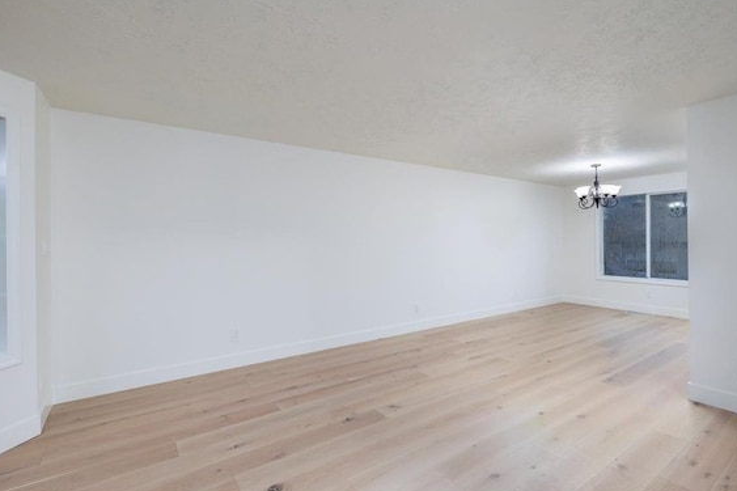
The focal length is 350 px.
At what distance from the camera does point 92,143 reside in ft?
10.2

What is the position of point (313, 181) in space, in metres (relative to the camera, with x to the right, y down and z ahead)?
(-0.63, -0.75, 4.15)

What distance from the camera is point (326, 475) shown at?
1974 mm

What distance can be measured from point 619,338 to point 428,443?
11.9 ft

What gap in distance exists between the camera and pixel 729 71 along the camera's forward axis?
2.14 metres

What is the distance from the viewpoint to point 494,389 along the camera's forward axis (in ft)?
9.94

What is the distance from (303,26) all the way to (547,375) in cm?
347

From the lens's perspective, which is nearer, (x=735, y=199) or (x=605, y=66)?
(x=605, y=66)

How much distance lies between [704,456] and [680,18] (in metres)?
2.46

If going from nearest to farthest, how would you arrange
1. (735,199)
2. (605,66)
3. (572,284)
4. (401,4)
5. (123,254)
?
(401,4)
(605,66)
(735,199)
(123,254)
(572,284)

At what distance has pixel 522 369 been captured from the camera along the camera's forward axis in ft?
11.3

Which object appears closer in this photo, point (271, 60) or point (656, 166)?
point (271, 60)

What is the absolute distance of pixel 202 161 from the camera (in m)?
3.52

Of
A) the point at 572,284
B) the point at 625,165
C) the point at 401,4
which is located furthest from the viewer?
the point at 572,284

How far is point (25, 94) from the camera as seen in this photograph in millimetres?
2482

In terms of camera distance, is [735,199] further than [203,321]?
No

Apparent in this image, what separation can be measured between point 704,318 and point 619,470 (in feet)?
5.30

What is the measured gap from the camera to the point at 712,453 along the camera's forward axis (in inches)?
80.3

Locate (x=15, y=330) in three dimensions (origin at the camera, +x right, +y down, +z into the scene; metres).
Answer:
(-2.28, 0.55, 2.41)

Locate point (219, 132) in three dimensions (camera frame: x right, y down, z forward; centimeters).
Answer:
(-147, -112, 356)

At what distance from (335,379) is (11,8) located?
10.4ft

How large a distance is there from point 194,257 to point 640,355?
486cm

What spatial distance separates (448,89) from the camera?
2.51 meters
